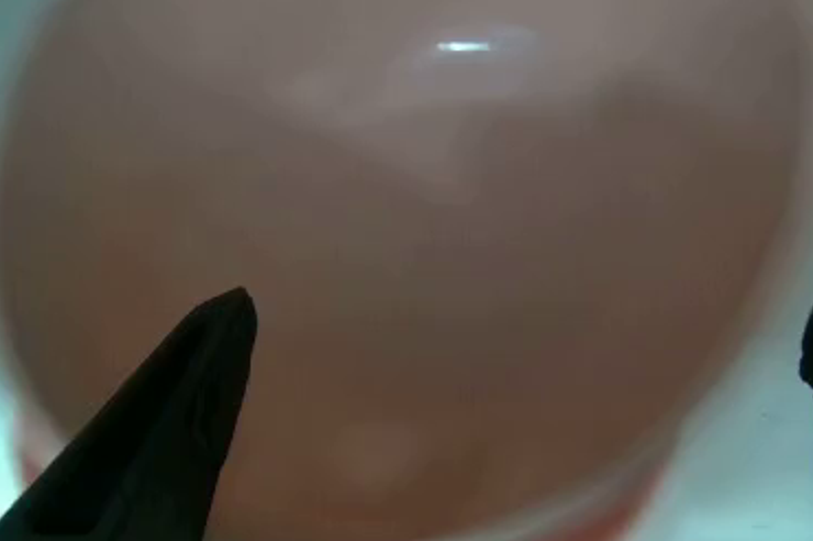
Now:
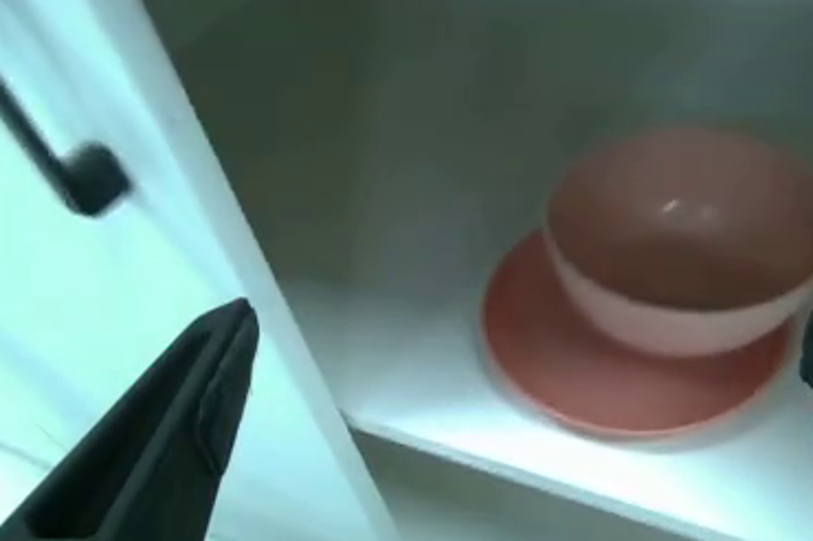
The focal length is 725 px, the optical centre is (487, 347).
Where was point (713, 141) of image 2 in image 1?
out of view
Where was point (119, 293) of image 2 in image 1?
out of view
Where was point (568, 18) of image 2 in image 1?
out of view
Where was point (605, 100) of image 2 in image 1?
out of view
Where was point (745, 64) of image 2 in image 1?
out of view
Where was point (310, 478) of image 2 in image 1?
out of view
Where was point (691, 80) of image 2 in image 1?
out of view
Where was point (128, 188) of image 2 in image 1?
out of view
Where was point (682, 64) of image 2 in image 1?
out of view
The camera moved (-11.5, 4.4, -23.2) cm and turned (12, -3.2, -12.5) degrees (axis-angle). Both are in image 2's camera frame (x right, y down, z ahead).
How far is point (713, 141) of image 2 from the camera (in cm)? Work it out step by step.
In image 1: out of view, so can't triangulate
Depth by eye ≈ 37.2 cm
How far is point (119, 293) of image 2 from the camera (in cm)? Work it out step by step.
In image 1: out of view, so can't triangulate
Depth by eye ≈ 31.4 cm
